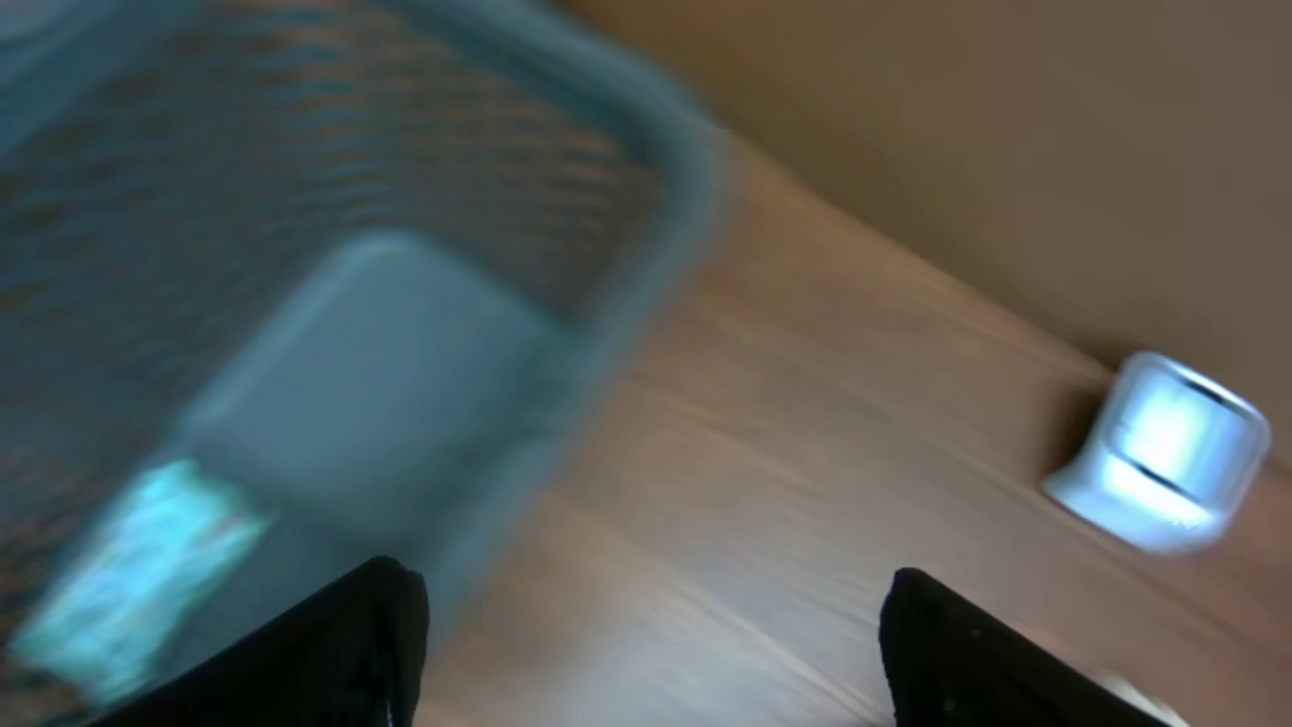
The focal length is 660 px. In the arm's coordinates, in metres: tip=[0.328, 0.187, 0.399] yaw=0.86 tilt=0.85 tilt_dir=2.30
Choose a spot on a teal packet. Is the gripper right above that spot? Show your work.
Teal packet: pixel (182, 528)
Where the gripper would land: (563, 621)
Error right in the image ≈ -0.248 m
Error up in the image ≈ 0.052 m
Image right, in the arm's axes = (cos(yaw), sin(yaw)) = (cos(0.86), sin(0.86)) = (0.652, 0.758)
Image up, in the arm's axes = (-sin(yaw), cos(yaw)) = (-0.758, 0.652)
Move = error right · image right + error up · image up = -0.248 · (0.652, 0.758) + 0.052 · (-0.758, 0.652) = (-0.201, -0.154) m
Target = tip + move = (0.328, 0.187) + (-0.201, -0.154) = (0.127, 0.033) m
Length of the move = √((-0.201)² + (-0.154)²) = 0.253 m
Lined up (within 0.02 m)? 0.253 ≥ 0.02, so no
